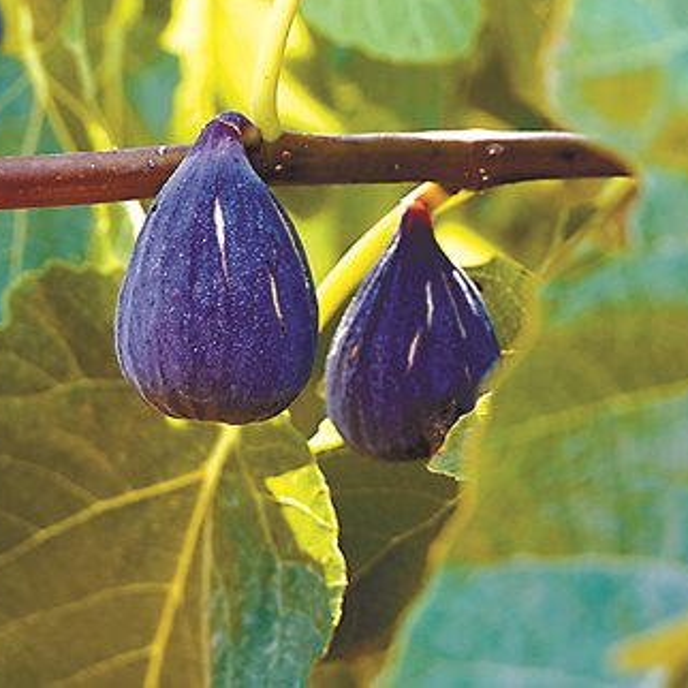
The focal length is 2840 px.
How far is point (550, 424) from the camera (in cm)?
47.6
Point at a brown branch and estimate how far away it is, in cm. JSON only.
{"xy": [7, 176], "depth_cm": 58.4}
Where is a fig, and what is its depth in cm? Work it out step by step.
Pixel: (216, 291)
Edges: (216, 118), (219, 421)
Apparent span = √((219 − 216)² + (421 − 118)²) = 303 px
Actual span ≈ 6.1 cm
Depth = focal length × actual span / apparent span = 2840 × 6.1 / 303 = 57.2 cm
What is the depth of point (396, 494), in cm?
70.7
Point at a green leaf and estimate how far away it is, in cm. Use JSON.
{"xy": [77, 526], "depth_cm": 72.1}
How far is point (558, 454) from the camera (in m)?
0.473
